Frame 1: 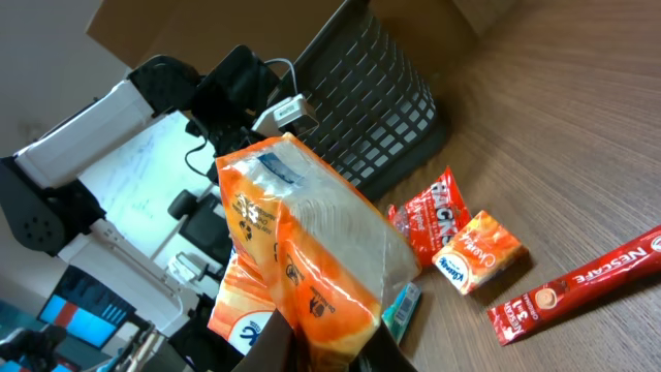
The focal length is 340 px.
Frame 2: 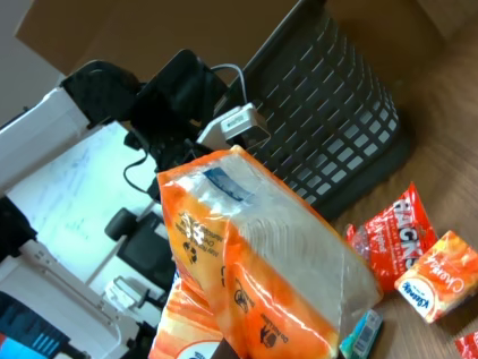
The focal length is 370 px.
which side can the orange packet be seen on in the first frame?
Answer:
right
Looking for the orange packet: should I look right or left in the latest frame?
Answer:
right
